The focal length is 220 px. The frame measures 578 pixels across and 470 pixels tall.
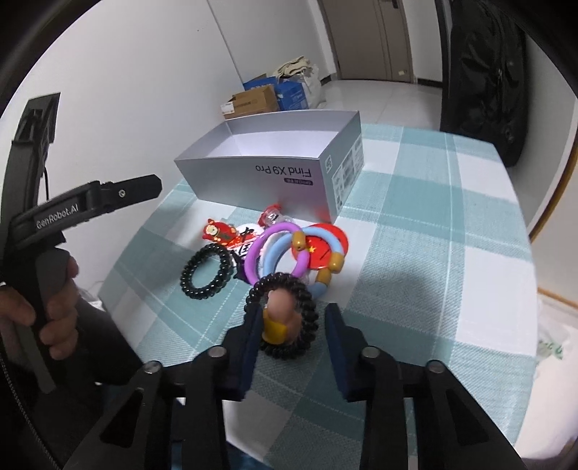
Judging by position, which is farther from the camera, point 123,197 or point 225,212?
point 225,212

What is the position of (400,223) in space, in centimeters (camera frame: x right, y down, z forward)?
(8.2, -2.1, 15.9)

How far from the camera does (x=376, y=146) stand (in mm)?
232

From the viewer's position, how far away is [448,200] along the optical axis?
0.520ft

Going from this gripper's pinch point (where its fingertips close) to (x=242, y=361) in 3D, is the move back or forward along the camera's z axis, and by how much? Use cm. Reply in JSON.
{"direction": "back", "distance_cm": 5.6}

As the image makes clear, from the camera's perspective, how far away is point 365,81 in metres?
1.722

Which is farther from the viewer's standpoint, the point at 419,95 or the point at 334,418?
the point at 419,95

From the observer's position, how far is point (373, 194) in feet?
0.608

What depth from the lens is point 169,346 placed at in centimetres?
14.4

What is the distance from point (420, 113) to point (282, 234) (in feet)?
5.077

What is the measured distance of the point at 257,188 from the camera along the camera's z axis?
7.10 inches

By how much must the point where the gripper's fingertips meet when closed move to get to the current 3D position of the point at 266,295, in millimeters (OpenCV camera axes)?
(-18, -10, 0)

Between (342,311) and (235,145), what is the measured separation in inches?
10.22

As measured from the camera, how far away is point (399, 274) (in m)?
0.135

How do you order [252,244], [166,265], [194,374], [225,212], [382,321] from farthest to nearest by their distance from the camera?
1. [225,212]
2. [166,265]
3. [252,244]
4. [382,321]
5. [194,374]

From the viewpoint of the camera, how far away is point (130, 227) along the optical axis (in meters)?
0.812

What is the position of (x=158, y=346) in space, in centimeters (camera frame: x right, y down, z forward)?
(-11.1, 7.8, 14.5)

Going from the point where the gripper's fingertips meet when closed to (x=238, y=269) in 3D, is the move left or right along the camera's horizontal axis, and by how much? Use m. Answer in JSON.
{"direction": "left", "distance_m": 0.044}

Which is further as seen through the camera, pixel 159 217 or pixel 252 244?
pixel 159 217

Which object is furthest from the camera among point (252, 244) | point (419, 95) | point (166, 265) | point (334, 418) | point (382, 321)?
point (419, 95)

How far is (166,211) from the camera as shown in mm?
261

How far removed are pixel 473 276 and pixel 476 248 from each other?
1.01 inches

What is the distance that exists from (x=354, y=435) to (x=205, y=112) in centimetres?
128.6

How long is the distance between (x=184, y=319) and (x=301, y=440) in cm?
12.3

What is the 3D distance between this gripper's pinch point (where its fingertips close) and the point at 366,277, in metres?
0.052

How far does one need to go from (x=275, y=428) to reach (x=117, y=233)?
1.034 metres

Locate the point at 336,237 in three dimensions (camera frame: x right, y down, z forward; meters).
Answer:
(0.031, -0.010, 0.159)
